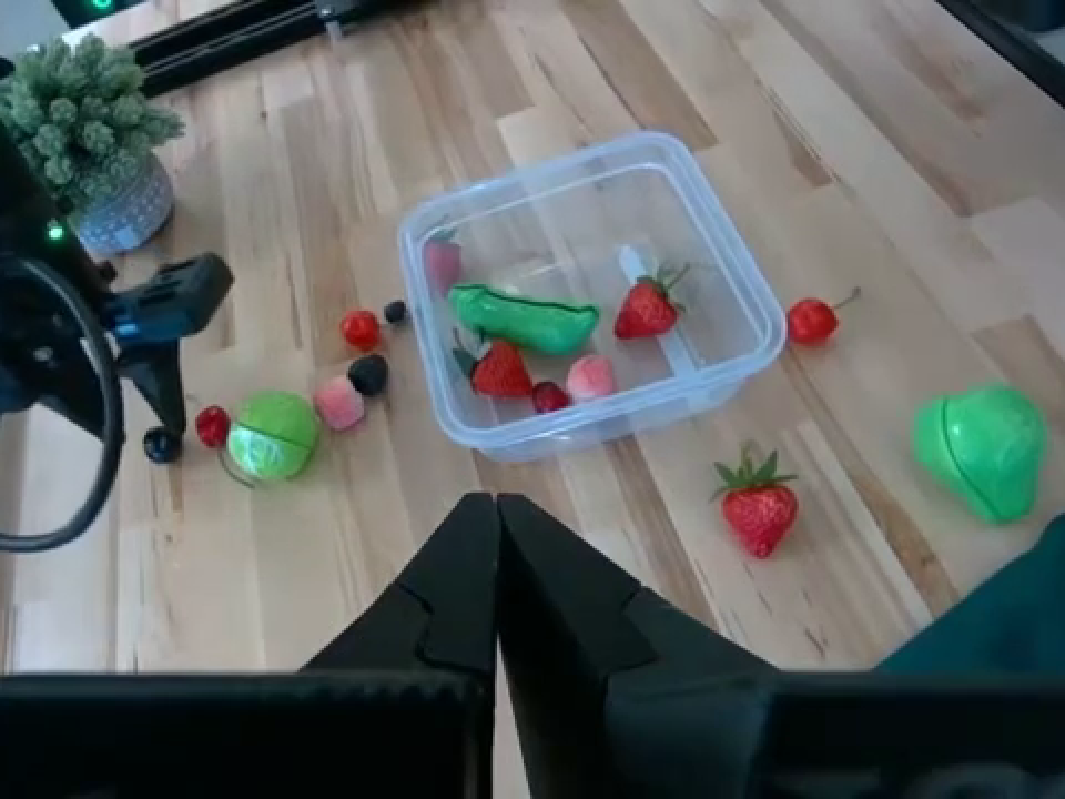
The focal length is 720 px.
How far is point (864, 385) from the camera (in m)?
0.37
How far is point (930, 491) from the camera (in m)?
0.34
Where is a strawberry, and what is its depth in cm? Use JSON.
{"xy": [757, 500], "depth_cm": 32.8}
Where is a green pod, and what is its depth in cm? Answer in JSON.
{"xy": [546, 325], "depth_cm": 40.8}
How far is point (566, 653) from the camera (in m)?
0.07
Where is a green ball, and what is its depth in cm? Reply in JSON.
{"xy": [274, 429], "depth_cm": 40.5}
